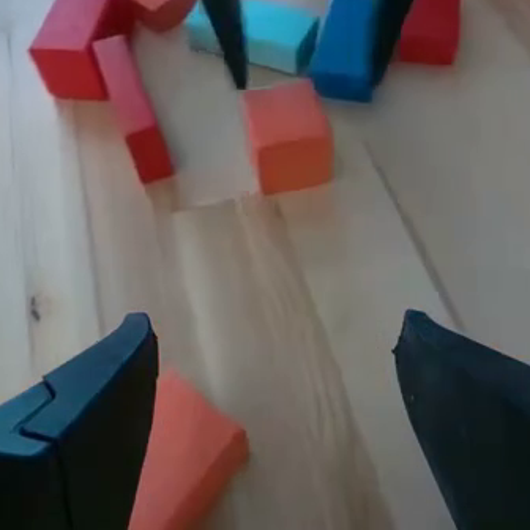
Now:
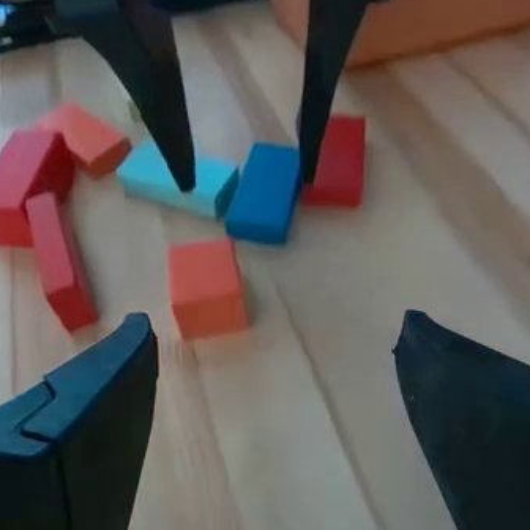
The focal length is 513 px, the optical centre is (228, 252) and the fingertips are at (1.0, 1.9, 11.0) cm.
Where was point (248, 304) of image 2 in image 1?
[335, 157]
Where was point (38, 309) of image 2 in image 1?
[108, 161]
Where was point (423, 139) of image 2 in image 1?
out of view
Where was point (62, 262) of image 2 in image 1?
[137, 105]
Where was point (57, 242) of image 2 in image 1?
[130, 84]
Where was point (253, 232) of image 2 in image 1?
[338, 86]
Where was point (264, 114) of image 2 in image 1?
out of view
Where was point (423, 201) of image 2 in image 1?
[525, 60]
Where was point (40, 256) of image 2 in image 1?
[111, 99]
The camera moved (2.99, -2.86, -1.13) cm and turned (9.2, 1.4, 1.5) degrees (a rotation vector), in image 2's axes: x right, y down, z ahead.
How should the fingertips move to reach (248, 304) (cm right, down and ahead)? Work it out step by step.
Same point in image 1: (335, 157)
Lens distortion: small
With the camera's turn undone = (335, 157) rotated by (-9.2, -1.4, -1.5) degrees = (319, 238)
Disparity in x = 319 - 248 = 71 px
Pixels from centre = 319 - 228 = 91 px
Depth = (focal length * move right - pixels from centre * move ahead) / disparity = (513 * 2.99 - 91 * (-1.13)) / 71 = (1533.87 - (-102.83)) / 71 = 1636.7 / 71 = 23.1 cm
Right of the camera = (x - centre x) * depth / focal length = (248 - 228) * 23.1 / 513 = 0.9 cm
Down from the camera = (y - centre y) * depth / focal length = (304 - 252) * 23.1 / 513 = 2.3 cm
From the fingertips = (right, down, depth) - fingertips = (0.9, 2.3, 23.1) - (1.0, 1.9, 11.0) = (-0.1, 0.4, 12.1) cm
Would the fingertips close on that exact spot? no
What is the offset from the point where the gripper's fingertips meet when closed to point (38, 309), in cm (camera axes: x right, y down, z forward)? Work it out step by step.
Same point in image 1: (108, 161)
Lens distortion: small
With the camera's turn undone = (108, 161) rotated by (-9.2, -1.4, -1.5) degrees = (95, 247)
Disparity in y = 247 - 309 = -62 px
Pixels from centre = 247 - 252 = -5 px
Depth = (focal length * move down - pixels from centre * move ahead) / disparity = (513 * (-2.86) - (-5) * (-1.13)) / (-62) = (-1467.18 - 5.65) / (-62) = -1472.83 / (-62) = 23.8 cm
Right of the camera = (x - centre x) * depth / focal length = (38 - 228) * 23.8 / 513 = -8.8 cm
Down from the camera = (y - centre y) * depth / focal length = (309 - 252) * 23.8 / 513 = 2.6 cm
From the fingertips = (right, down, depth) - fingertips = (-8.8, 2.6, 23.8) - (1.0, 1.9, 11.0) = (-9.8, 0.7, 12.8) cm
Would the fingertips close on that exact spot? no
